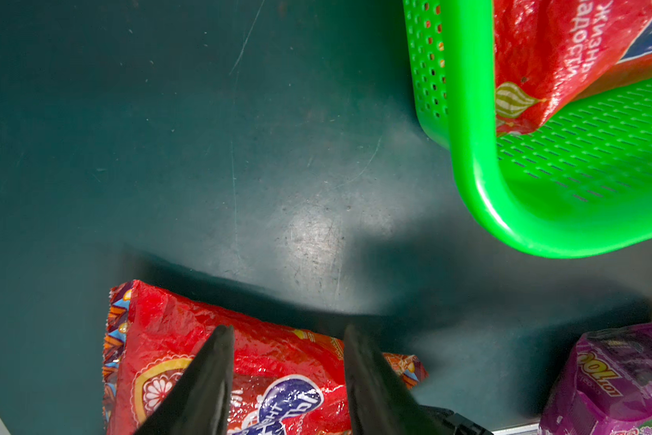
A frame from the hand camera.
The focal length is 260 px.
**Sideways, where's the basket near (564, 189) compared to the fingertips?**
Right: 14.0 cm

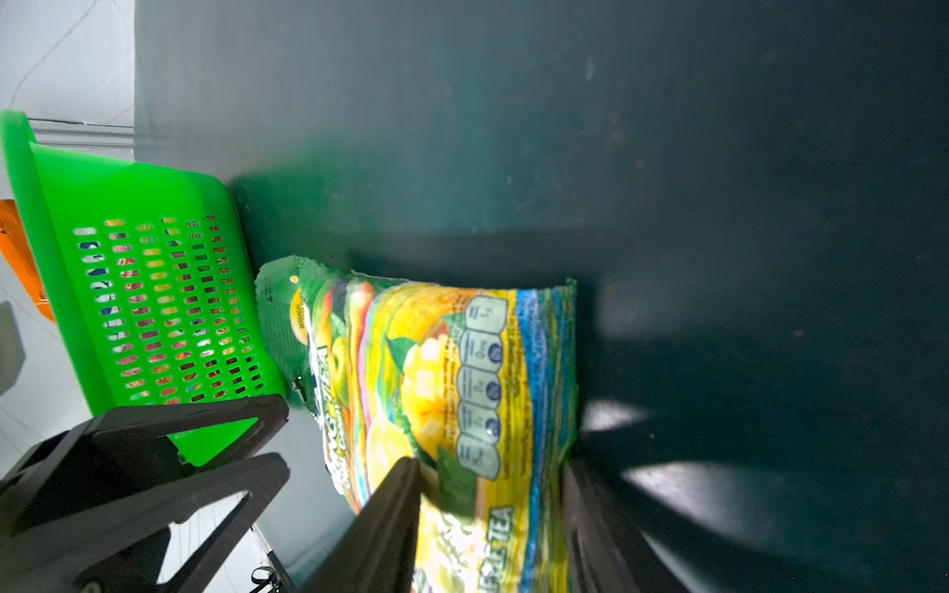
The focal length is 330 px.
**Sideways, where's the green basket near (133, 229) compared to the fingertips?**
Left: 21.4 cm

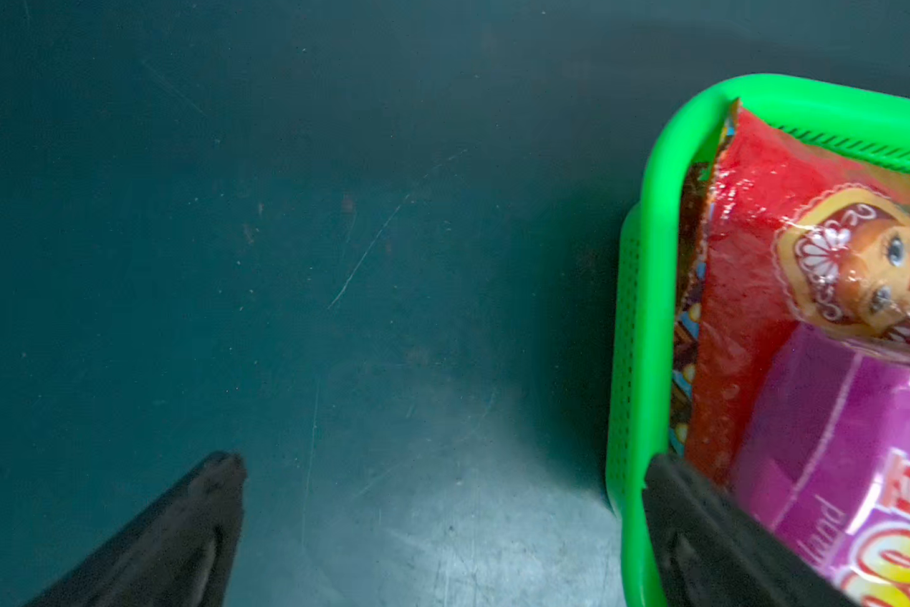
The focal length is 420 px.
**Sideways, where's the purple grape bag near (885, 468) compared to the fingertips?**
Right: 13.3 cm

